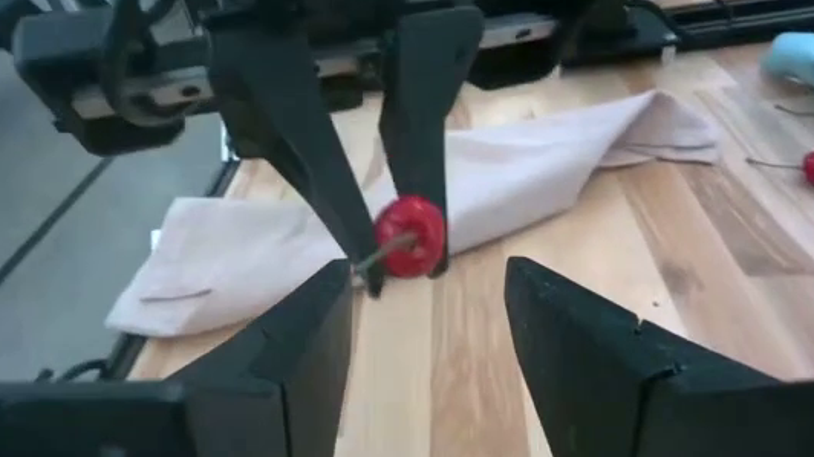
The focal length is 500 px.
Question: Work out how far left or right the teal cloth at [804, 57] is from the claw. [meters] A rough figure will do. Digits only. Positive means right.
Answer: 0.32

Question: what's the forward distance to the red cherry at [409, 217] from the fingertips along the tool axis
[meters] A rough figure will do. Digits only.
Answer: 0.02

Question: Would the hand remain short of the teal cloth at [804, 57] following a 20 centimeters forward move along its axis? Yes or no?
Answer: Yes

